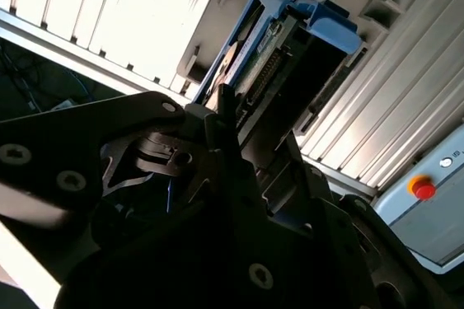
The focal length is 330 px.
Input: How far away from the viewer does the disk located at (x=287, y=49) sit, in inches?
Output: 5
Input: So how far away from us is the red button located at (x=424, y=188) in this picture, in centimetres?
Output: 48
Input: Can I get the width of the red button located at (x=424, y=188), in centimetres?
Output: 4
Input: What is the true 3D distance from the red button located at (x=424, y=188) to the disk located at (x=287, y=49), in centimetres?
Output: 46
